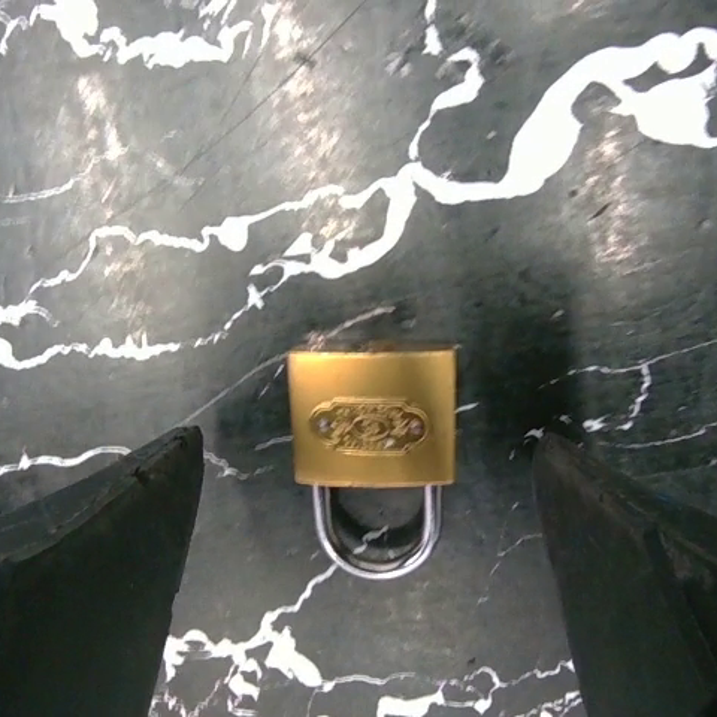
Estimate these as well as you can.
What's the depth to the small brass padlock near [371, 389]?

5.5 inches, roughly.

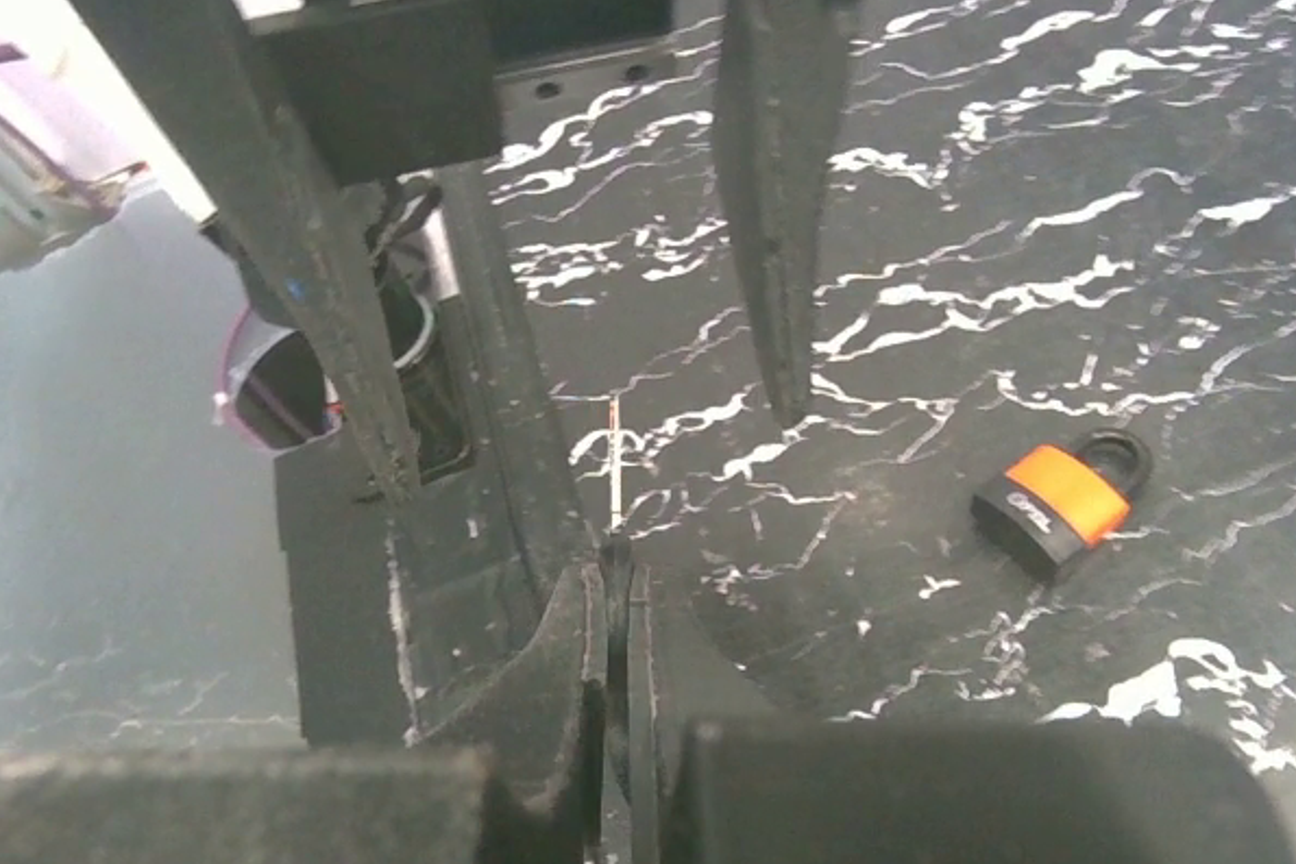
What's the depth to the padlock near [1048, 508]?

14.5 inches, roughly.

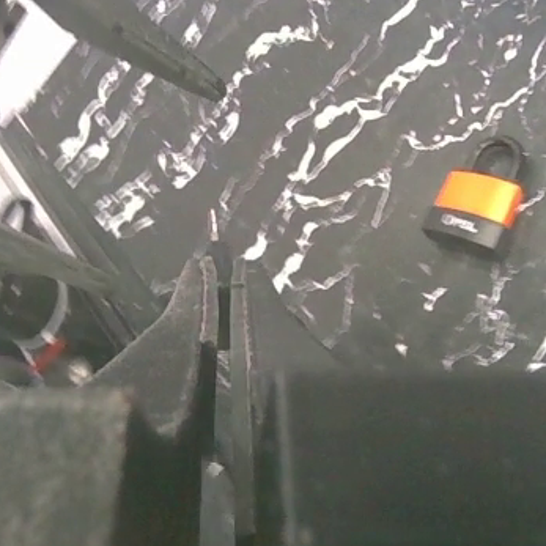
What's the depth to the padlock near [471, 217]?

14.8 inches, roughly.

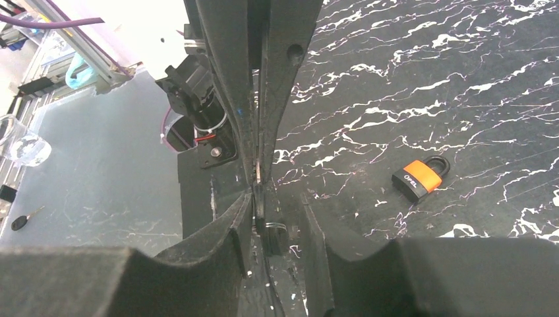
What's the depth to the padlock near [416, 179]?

14.0 inches, roughly.

